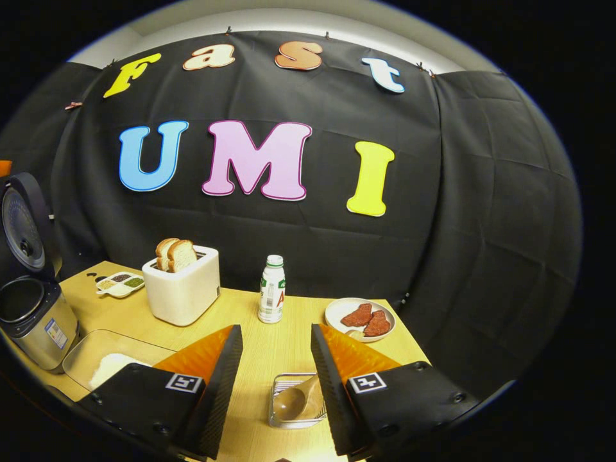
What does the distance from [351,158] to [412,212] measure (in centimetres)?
36.6

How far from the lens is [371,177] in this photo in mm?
751

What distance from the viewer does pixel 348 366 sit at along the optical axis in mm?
85

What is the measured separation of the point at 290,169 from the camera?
69.8 cm

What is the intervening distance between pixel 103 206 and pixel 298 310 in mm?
926

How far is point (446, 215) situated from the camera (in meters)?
0.79

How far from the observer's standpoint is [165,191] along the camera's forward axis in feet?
2.05

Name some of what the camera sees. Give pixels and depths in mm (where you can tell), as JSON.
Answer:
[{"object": "table", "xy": [264, 346], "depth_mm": 399}, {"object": "plate", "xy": [343, 307], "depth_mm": 605}, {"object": "cooker", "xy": [34, 314]}, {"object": "wire holder", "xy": [276, 419]}, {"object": "bottle", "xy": [271, 289], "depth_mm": 475}, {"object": "spoon", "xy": [298, 398]}]

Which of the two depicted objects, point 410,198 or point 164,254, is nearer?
point 164,254

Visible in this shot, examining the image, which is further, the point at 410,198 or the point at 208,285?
the point at 410,198

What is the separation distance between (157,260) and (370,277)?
78.8cm

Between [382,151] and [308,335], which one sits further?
[382,151]

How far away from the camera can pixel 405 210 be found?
80.5 centimetres

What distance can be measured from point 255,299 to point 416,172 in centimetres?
85.7

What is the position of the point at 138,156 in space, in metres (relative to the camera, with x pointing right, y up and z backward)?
(-0.654, 0.352, -0.553)

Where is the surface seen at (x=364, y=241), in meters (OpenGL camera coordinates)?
(0.228, -0.046, -0.799)

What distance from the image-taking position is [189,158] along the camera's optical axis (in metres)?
0.62

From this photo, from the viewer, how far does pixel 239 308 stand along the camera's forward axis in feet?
1.79
